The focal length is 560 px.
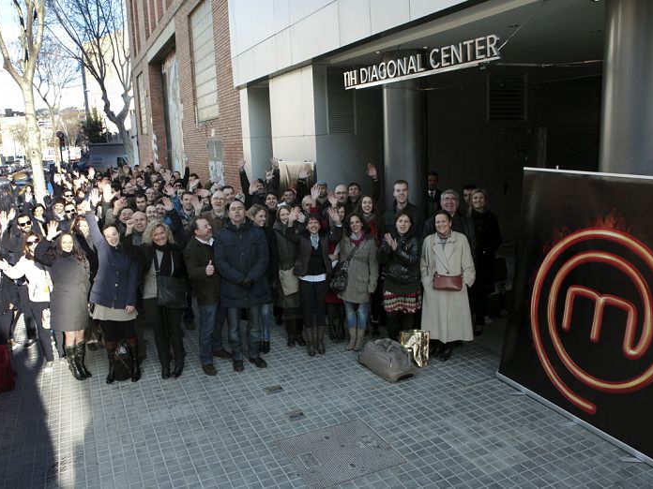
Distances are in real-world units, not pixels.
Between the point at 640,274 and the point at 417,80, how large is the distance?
544 cm

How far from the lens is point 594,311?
483 cm

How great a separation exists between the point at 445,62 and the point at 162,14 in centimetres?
2107

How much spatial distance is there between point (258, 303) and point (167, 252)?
1212 millimetres

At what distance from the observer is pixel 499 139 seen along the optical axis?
1294 centimetres

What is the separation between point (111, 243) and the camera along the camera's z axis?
20.4 feet

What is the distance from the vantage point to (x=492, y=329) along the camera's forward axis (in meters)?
7.72

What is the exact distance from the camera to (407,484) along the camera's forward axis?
4.36 m

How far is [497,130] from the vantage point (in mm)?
12899

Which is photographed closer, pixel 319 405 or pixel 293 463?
pixel 293 463

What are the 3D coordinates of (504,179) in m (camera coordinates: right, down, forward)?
(4.15, -1.52, 13.19)

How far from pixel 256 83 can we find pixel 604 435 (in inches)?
435

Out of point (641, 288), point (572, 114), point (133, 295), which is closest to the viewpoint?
point (641, 288)

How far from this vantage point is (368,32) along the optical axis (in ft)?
26.5

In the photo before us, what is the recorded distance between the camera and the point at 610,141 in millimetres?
5269

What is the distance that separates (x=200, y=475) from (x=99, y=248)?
2.91 metres

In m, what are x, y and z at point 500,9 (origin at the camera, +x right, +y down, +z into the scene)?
(1.95, -2.63, 6.32)

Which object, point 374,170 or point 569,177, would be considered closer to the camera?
point 569,177

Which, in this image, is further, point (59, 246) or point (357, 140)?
point (357, 140)

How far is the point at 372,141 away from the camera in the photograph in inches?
440

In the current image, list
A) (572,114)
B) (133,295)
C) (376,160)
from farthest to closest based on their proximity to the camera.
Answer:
(572,114) > (376,160) > (133,295)

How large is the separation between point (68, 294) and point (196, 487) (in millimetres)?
3067

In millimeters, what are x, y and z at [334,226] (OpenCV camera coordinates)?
(99, -231, 7076)
